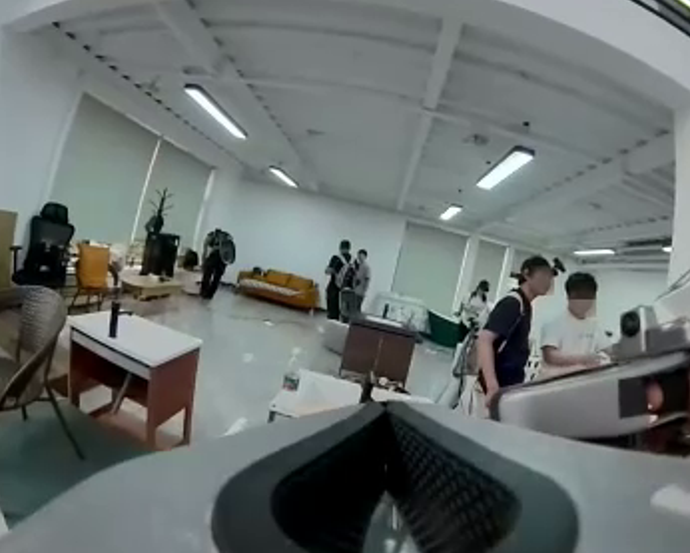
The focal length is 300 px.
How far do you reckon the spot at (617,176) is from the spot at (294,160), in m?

roughly 4.393 m

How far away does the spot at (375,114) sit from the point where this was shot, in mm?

roughly 2920 mm

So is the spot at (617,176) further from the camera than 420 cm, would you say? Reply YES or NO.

NO

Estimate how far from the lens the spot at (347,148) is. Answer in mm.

roughly 4006 mm

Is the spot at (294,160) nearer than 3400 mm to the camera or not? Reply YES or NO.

NO

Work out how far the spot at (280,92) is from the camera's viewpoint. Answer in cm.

roughly 292.5 cm

